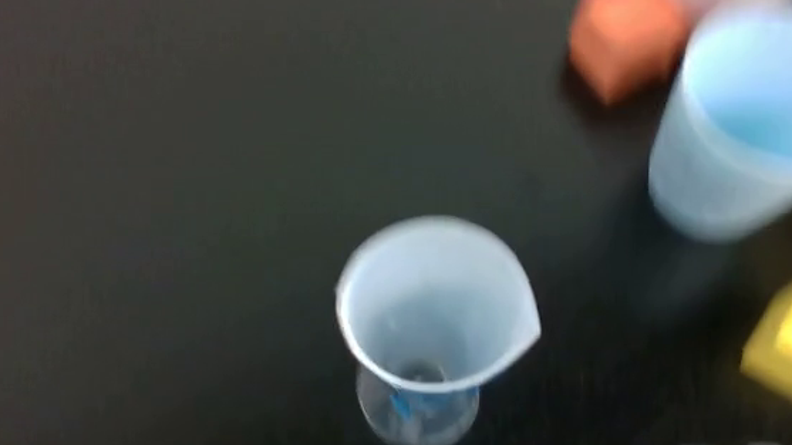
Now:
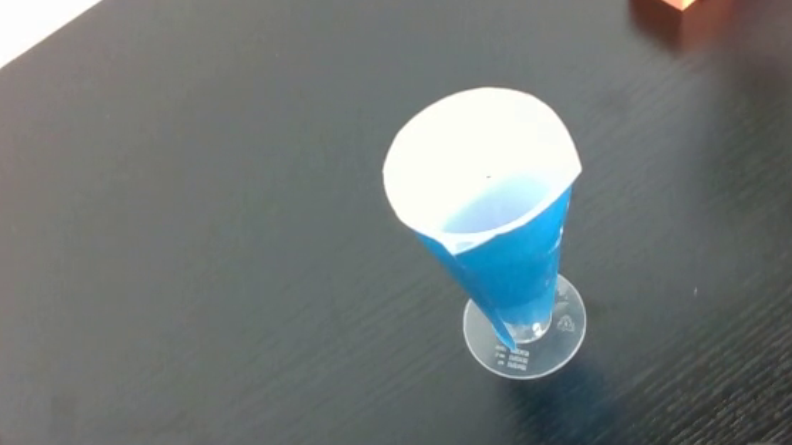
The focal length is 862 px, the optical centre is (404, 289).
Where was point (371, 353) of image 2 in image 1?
[256, 397]
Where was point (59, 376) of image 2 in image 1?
out of view
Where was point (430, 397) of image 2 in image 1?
out of view
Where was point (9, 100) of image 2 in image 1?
out of view
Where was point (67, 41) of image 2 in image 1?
out of view
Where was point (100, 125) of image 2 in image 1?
out of view
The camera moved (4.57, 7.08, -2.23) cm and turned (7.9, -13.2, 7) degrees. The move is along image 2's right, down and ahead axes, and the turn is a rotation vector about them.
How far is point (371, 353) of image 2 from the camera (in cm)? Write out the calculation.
Same point in image 1: (256, 397)
Lens distortion: small
With the camera's turn undone = (256, 397) rotated by (-7.9, 13.2, -7) degrees = (476, 524)
Parallax in y = 524 − 353 = 171 px
Pixels from centre = 524 − 289 = 235 px
Depth = (focal length × move down − pixels from centre × move ahead) ÷ parallax = (862 × 7.08 − 235 × (-2.23)) ÷ 171 = (6102.96 − (-524.05)) ÷ 171 = 6627.01 ÷ 171 = 38.8 cm
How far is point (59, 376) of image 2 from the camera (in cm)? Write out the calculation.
Same point in image 1: out of view, so can't triangulate
Depth by eye ≈ 42.4 cm
